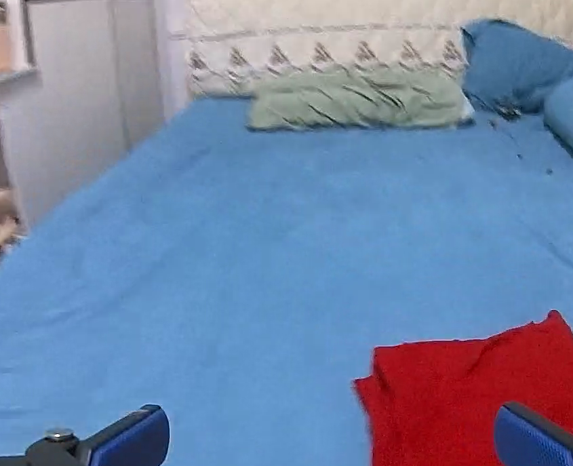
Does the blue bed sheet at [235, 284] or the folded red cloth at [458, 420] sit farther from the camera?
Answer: the blue bed sheet
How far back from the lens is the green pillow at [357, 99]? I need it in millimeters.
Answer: 1416mm
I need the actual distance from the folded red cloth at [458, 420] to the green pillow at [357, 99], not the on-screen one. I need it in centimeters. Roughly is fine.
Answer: 115cm
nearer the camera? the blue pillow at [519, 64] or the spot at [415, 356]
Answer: the spot at [415, 356]
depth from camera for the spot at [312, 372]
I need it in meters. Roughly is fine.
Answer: 0.49m
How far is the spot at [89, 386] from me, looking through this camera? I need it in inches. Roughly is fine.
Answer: 19in
